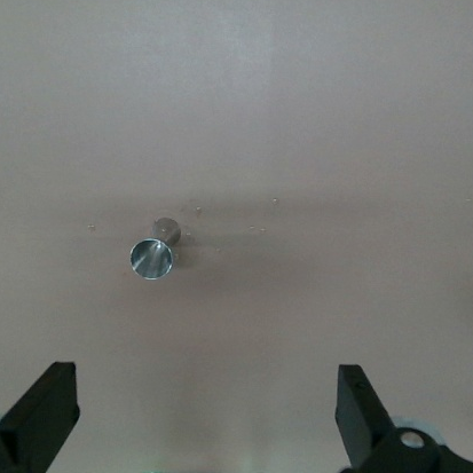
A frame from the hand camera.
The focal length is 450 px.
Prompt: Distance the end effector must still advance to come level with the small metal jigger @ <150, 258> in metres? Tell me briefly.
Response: That'd be 0.343 m.

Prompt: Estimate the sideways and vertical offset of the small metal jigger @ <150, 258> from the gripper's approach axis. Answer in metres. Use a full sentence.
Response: It's 0.090 m to the left and 0.031 m down in the gripper's frame.

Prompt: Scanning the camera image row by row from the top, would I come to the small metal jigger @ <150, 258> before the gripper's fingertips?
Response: Yes.

